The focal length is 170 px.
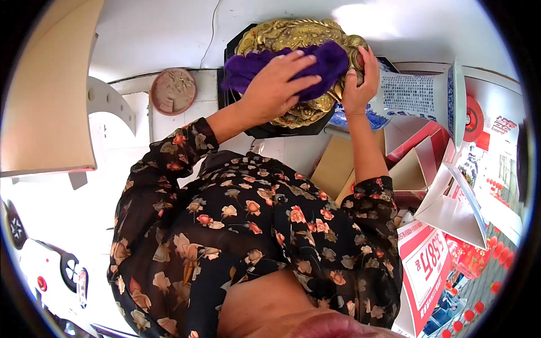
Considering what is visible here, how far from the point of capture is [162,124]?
3.634 feet

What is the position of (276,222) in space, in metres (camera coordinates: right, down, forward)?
(0.015, 0.079, 0.222)

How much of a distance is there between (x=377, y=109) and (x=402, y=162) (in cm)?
37.8

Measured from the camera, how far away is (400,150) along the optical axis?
0.762 metres

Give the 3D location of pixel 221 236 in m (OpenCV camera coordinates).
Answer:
(-0.049, 0.081, 0.178)

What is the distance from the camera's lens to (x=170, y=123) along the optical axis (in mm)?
1146

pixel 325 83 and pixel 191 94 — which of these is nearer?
pixel 325 83

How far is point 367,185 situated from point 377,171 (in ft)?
0.122

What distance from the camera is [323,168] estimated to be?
155.6cm

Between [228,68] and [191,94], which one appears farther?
[191,94]

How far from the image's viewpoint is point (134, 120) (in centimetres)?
100.6

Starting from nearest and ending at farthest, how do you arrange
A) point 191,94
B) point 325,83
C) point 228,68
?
point 325,83, point 228,68, point 191,94

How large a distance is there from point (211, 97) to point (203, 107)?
97 millimetres

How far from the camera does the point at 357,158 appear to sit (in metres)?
0.330

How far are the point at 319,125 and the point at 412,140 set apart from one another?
64.9 centimetres

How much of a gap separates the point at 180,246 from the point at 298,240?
142 mm

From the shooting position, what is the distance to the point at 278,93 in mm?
267

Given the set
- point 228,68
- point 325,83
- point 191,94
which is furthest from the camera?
point 191,94

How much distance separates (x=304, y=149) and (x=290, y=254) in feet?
4.504

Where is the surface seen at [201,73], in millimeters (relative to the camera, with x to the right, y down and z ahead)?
(-472, -673, 1111)

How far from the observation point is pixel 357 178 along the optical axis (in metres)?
0.347

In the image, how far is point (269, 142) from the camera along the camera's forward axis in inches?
57.41

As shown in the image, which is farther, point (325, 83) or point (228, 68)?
point (228, 68)
